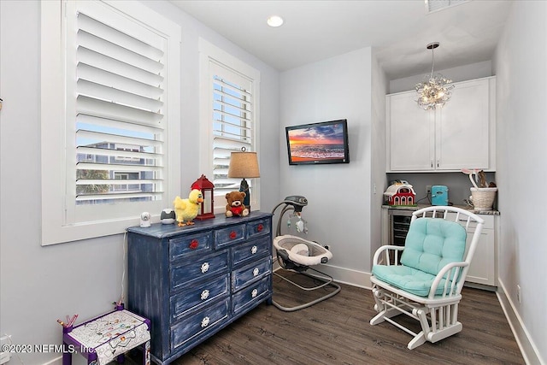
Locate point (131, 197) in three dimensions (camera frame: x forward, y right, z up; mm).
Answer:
(2051, -1115, -121)

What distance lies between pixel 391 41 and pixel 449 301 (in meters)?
2.71

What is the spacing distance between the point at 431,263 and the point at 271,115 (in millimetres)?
2580

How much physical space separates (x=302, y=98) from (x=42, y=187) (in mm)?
2984

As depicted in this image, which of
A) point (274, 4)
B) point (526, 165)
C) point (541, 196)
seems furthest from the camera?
point (274, 4)

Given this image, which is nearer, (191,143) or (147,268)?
(147,268)

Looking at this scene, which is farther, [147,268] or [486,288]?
[486,288]

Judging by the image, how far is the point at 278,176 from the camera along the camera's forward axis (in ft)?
12.6

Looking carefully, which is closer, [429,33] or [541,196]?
[541,196]

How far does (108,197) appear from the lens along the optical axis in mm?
1907

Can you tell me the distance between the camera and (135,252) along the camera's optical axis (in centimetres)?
193

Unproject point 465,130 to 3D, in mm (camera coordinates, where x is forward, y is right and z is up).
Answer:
(3404, 2496, 678)

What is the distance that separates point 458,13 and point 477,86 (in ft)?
4.04

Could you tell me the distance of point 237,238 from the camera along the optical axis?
2305 mm

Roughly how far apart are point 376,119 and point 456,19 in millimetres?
1223

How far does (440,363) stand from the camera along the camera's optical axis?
183cm

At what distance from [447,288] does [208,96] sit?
2732 mm

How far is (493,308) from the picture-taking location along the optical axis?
8.63 ft

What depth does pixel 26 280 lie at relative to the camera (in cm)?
153

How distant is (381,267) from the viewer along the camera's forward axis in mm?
2311

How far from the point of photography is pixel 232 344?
2066 millimetres

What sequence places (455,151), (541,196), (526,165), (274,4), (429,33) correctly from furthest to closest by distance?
(455,151) > (429,33) > (274,4) > (526,165) > (541,196)

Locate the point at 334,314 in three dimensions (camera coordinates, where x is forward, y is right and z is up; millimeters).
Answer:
(2518, 588, -1266)
